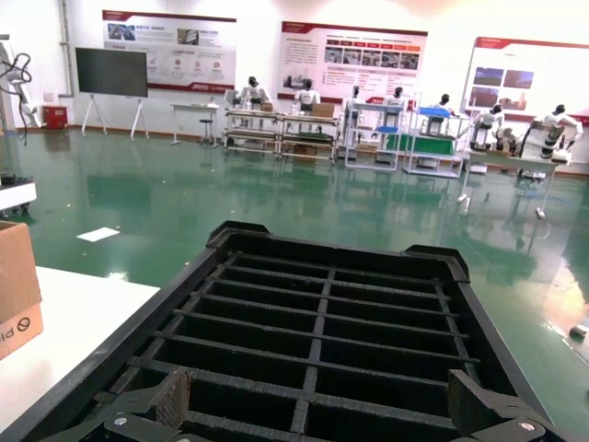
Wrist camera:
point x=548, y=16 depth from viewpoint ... 528.1 centimetres
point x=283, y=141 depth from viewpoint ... 597.6 centimetres
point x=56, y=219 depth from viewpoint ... 280.4 centimetres
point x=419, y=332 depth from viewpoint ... 36.3 centimetres
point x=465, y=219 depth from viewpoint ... 380.0 centimetres
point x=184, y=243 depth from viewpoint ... 259.3 centimetres
